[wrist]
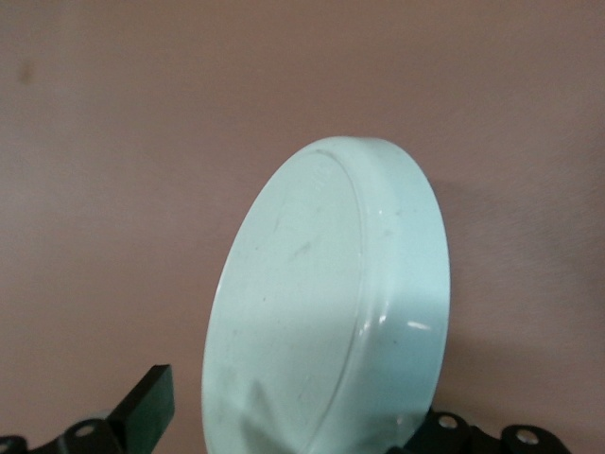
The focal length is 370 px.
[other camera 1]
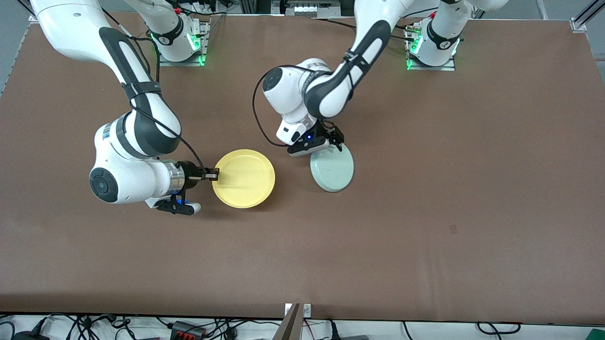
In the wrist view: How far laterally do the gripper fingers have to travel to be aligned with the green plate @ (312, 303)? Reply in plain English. To be in line with the green plate @ (312, 303), the fingertips should slide 1.3 cm to the right.
